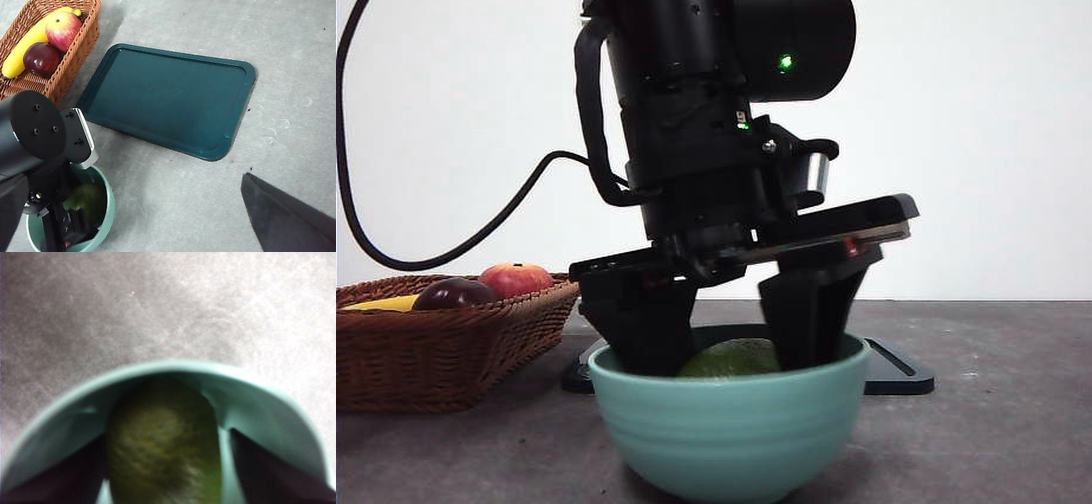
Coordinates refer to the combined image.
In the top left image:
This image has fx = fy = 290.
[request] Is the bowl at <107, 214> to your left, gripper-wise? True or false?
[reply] true
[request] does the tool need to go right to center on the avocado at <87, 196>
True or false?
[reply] false
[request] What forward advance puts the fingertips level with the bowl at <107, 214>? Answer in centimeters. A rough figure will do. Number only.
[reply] 16
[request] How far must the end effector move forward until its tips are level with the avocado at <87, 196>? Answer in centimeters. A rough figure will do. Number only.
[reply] 19
